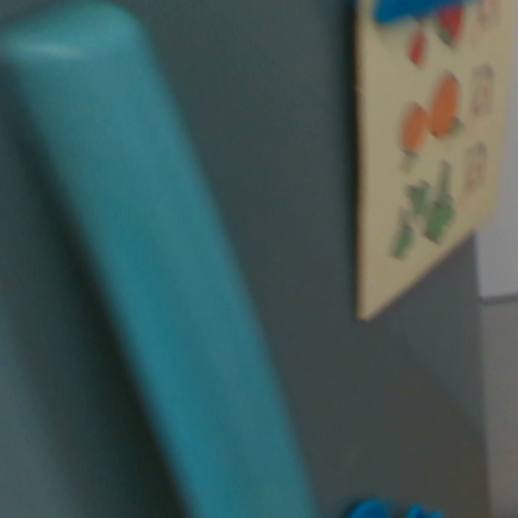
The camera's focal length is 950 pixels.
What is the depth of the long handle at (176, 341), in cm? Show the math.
Actual span ≈ 2.0 cm
Edges: (130, 360), (252, 311)
Span in pixels = √((252 - 130)² + (360 - 311)²) = 131 px
Distance from the camera = focal length · actual span / span in pixels = 950 · 2.0 / 131 = 14.5 cm
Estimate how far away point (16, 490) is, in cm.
15.4
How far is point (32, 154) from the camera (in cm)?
13.0
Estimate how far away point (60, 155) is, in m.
0.128
